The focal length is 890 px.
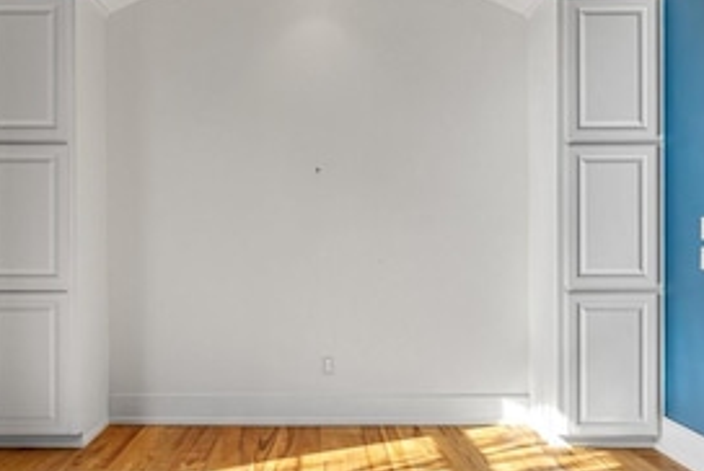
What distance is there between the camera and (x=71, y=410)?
4667 mm

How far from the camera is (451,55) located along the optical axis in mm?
5519

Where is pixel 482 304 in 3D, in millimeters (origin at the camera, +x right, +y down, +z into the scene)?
(802, 425, 5534)

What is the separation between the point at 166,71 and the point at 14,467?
249 cm

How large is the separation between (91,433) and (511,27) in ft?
11.5

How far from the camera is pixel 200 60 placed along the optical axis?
17.9 ft

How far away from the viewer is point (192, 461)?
14.8 ft

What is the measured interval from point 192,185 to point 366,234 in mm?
1119

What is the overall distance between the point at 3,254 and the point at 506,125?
303 cm

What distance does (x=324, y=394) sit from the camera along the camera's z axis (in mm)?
5501

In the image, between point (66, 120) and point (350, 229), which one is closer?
point (66, 120)

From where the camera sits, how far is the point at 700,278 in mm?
4314

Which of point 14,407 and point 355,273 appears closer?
point 14,407

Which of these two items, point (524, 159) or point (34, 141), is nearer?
point (34, 141)

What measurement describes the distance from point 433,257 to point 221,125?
1552 mm

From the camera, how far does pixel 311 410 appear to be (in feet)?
18.0

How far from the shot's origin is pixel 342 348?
553 centimetres

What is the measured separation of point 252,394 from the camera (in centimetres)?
547

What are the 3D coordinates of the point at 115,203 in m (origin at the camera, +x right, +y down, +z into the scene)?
(-1.47, -0.20, 5.42)

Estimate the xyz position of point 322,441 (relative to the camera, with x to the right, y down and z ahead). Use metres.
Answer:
(-0.17, 1.16, 5.01)

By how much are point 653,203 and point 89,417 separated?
3.28 m
